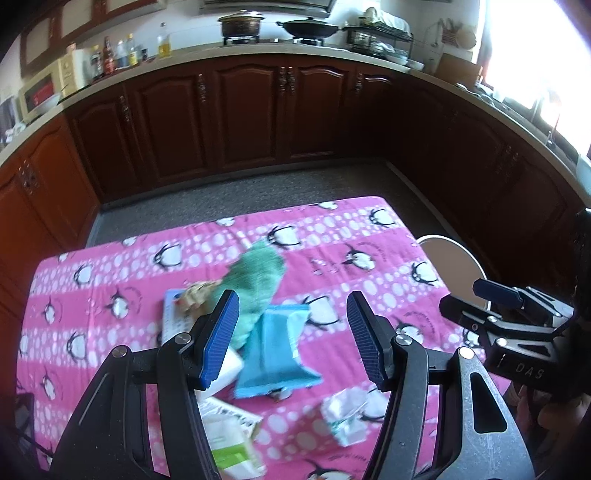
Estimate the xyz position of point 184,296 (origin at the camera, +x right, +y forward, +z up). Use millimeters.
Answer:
(-132, 251, -66)

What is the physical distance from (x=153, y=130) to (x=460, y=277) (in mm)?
1397

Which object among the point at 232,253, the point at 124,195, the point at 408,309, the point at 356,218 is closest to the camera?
the point at 408,309

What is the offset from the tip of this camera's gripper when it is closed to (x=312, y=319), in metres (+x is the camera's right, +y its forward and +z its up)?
(0.026, 0.151, -0.065)

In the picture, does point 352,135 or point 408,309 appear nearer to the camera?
point 408,309

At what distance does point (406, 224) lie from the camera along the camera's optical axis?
1183 millimetres

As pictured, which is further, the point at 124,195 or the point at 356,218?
the point at 124,195

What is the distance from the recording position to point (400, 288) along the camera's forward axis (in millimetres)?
314

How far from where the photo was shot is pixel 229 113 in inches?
38.77

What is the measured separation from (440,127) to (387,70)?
46.3cm

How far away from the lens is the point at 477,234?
923 millimetres

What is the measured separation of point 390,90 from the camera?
3.629 ft

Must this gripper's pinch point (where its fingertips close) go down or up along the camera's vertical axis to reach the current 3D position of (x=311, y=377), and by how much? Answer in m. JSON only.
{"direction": "down", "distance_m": 0.103}

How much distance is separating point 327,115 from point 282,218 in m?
1.053

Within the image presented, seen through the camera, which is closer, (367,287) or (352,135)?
(367,287)

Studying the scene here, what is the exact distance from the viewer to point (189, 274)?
1.013 ft

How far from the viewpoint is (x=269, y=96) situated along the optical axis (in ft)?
3.218

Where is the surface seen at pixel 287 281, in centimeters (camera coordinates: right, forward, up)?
(-0.7, 31.6, -5.5)

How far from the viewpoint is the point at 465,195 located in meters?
0.957

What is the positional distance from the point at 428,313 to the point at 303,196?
106.3cm

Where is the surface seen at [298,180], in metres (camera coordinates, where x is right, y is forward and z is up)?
(0.036, 1.377, 0.383)

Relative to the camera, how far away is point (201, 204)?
118.6cm

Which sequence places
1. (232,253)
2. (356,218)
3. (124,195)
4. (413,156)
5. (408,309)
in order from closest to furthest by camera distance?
1. (408,309)
2. (232,253)
3. (356,218)
4. (124,195)
5. (413,156)

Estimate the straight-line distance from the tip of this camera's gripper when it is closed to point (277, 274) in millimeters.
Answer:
126

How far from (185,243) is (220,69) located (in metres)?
0.926

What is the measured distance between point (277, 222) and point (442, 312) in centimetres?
29.9

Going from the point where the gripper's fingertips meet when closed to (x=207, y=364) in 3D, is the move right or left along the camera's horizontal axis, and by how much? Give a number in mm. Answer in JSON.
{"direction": "left", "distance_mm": 30}
